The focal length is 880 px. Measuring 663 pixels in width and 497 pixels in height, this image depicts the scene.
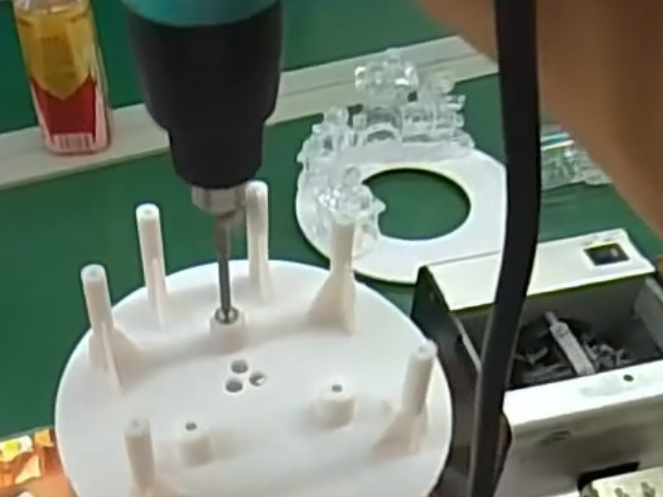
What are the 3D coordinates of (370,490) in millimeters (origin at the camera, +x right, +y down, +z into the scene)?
(10, 62, 222)

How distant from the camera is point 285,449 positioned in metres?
0.231

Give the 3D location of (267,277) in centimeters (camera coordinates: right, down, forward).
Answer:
(-2.0, 0.9, 26.8)

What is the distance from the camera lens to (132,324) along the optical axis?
256mm

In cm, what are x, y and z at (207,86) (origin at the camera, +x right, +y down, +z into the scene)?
(-2.6, -3.3, 18.8)

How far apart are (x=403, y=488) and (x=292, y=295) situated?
0.072m

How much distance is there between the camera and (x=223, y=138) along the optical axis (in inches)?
7.86

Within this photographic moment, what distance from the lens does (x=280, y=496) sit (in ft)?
0.729

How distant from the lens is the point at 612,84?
143 mm

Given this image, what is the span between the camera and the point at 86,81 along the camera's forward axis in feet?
2.637

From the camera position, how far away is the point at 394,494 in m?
0.220

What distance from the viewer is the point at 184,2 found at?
0.165 meters

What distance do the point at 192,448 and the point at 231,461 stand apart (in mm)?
12

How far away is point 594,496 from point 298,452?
0.905ft

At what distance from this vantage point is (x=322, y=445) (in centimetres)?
23.3
